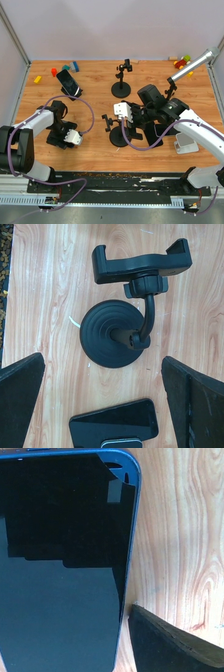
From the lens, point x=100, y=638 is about 15.5 cm away.
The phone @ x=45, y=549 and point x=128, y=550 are 3.6 cm apart.
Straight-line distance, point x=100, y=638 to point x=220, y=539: 8.0 cm.
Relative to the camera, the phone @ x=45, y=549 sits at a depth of 11.2 cm.
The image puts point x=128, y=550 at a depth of 12.0 cm.
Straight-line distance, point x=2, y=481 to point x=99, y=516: 3.9 cm.
